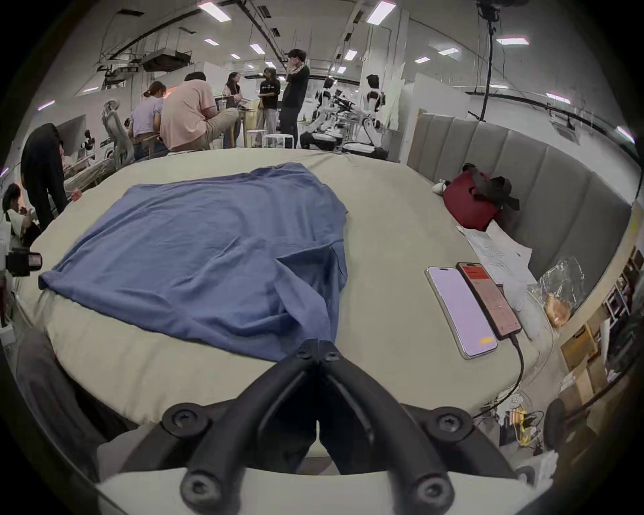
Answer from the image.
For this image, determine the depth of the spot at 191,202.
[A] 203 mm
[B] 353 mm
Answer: B
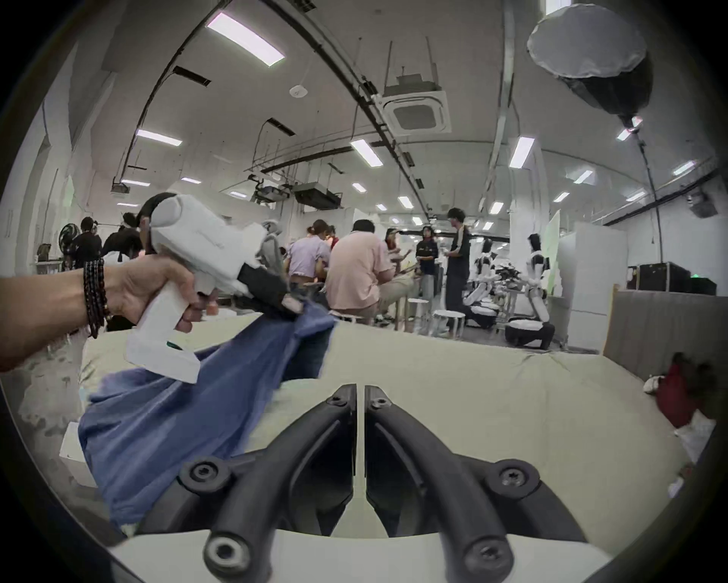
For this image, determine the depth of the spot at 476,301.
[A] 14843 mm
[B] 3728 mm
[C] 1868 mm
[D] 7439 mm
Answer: B
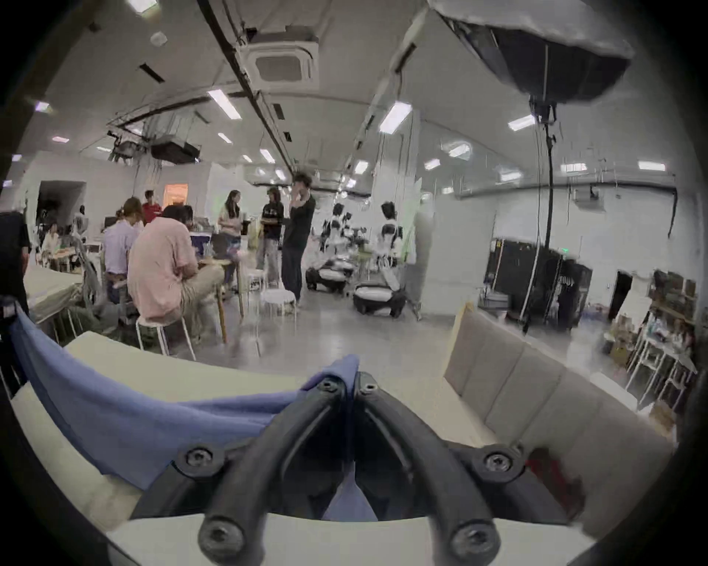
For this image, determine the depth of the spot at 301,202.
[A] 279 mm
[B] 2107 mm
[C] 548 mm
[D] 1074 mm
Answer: B
